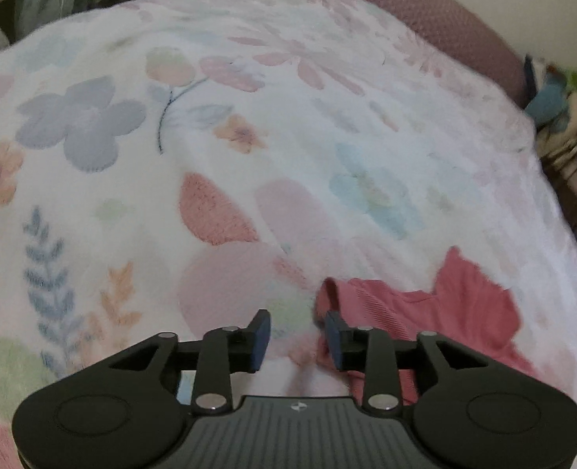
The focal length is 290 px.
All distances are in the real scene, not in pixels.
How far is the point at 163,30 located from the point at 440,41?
1512mm

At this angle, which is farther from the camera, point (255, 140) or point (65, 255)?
point (255, 140)

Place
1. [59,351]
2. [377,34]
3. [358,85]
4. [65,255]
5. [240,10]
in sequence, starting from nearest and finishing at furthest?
[59,351]
[65,255]
[358,85]
[240,10]
[377,34]

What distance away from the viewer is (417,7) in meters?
1.15

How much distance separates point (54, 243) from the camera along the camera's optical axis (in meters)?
0.16

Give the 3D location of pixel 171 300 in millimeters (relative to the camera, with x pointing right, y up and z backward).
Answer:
(-79, -44, -182)

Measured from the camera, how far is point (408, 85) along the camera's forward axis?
809mm

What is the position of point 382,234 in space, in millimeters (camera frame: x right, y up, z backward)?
(107, 0, -321)

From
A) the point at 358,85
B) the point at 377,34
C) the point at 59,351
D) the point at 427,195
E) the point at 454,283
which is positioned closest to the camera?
the point at 59,351

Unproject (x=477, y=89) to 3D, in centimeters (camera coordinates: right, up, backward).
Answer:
(91.8, 72.2, -107.8)

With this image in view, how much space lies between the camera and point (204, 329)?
6.95 inches

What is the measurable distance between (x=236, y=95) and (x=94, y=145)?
0.680ft

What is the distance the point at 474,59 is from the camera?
120.9 centimetres

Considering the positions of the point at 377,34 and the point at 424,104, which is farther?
the point at 377,34

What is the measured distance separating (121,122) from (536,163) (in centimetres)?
155.2

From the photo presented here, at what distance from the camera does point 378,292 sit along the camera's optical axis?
0.821 feet

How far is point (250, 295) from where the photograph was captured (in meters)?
0.20

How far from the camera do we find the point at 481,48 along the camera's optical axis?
1177 mm

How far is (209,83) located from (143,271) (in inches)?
11.40

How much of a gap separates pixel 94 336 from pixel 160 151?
18.2 cm

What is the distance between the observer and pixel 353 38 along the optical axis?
0.95m

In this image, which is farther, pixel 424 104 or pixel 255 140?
pixel 424 104

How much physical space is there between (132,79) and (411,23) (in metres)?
1.58
